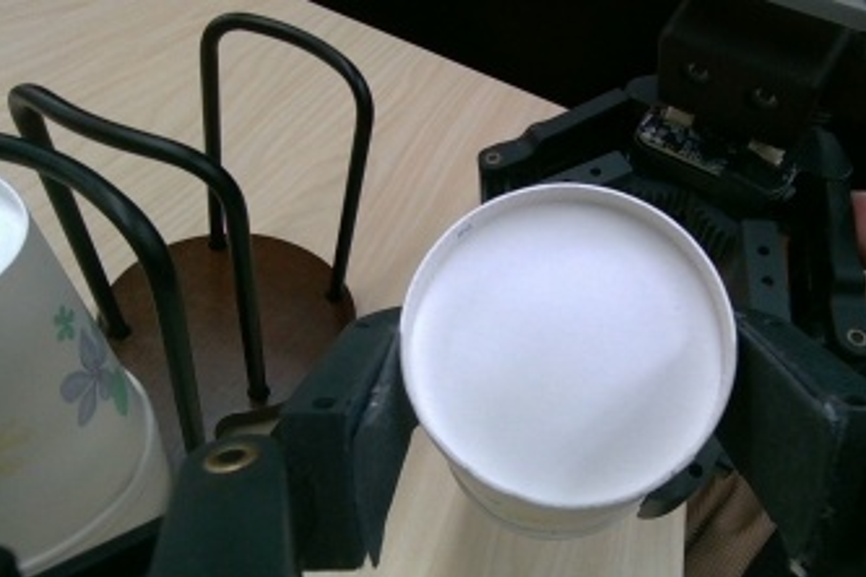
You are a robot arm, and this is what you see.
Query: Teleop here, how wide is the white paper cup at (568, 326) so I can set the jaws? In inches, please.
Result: 1.9 inches
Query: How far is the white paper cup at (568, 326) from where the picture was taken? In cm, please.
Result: 8.6 centimetres
